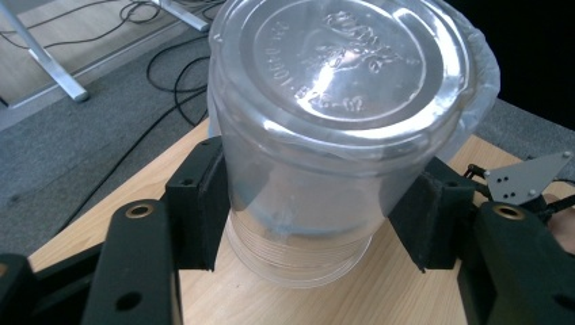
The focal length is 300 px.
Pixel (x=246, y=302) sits 38.3cm from the camera.
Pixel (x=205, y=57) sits 163.1cm from the camera.
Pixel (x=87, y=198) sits 115.3cm from the camera.
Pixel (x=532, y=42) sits 107.5cm from the camera.
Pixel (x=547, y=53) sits 107.7cm from the camera.
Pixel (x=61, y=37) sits 170.0cm from the camera.
